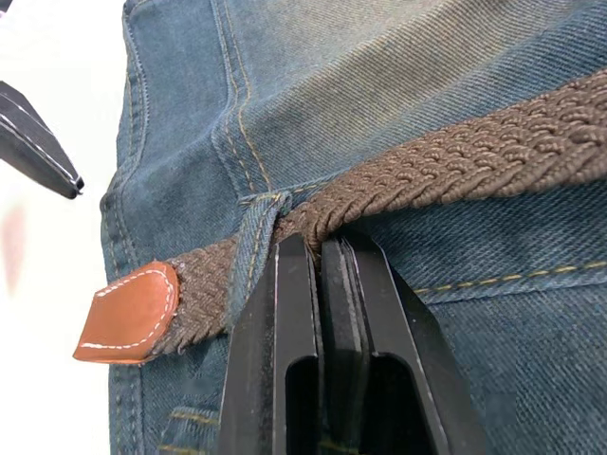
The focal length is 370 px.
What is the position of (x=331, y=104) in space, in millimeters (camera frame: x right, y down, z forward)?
(9, -37, 115)

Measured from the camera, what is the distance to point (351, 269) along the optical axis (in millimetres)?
73

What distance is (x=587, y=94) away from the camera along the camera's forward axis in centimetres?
7.1

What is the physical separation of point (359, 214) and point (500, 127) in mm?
35

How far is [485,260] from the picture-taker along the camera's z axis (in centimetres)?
8.2

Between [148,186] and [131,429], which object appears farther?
[148,186]

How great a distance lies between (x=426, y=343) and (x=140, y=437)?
9.4 cm

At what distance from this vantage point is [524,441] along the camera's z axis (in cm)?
6.9

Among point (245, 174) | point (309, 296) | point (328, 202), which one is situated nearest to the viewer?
point (309, 296)

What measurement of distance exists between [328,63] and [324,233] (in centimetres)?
6.7

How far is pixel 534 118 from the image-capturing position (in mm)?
75

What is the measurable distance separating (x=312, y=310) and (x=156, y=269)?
70 mm

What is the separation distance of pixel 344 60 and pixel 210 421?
0.111 metres

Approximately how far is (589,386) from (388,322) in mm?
41

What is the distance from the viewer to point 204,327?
0.330 feet

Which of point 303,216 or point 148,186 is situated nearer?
point 303,216

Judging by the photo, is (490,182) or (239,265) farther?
(239,265)

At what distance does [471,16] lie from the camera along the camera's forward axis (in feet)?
0.336

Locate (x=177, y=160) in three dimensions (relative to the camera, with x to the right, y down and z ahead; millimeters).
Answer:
(-47, -24, 142)

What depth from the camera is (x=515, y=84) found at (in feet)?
0.289

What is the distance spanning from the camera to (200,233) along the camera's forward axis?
0.424 ft

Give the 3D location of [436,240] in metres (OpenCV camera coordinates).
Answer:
(0.032, 0.004, 0.088)

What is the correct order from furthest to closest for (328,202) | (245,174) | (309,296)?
(245,174) > (328,202) > (309,296)
